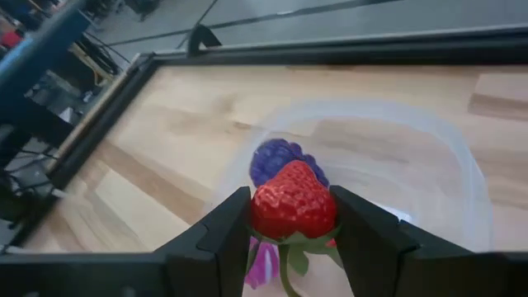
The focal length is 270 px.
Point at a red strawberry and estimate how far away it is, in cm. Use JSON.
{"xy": [294, 207], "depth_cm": 9.1}
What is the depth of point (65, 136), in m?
0.821
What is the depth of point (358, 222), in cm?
7.7
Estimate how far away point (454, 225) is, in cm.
16.7
